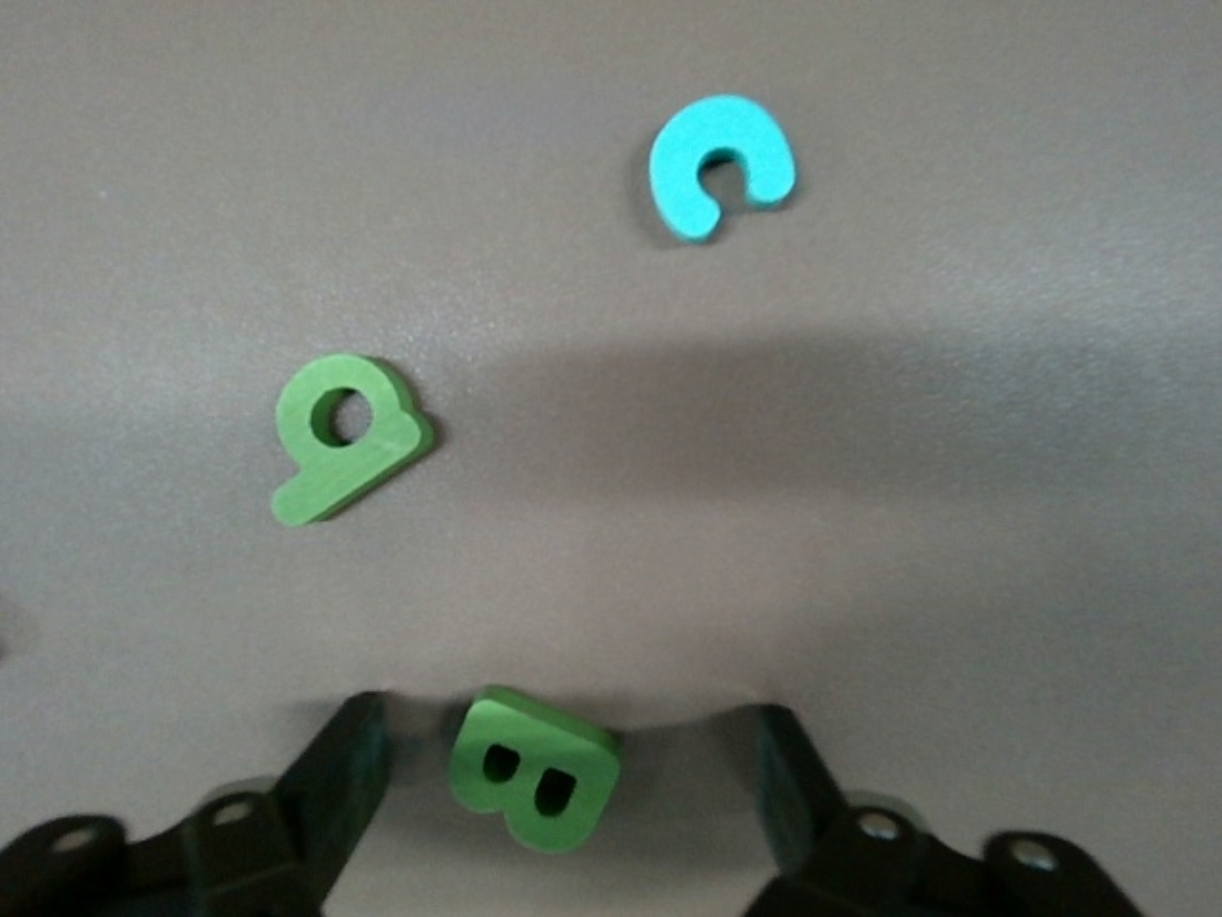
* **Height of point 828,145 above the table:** 0.0 inches.
